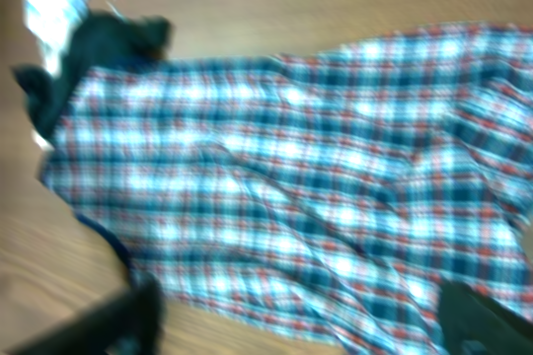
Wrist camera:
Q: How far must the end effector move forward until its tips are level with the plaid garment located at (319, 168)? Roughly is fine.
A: 30cm
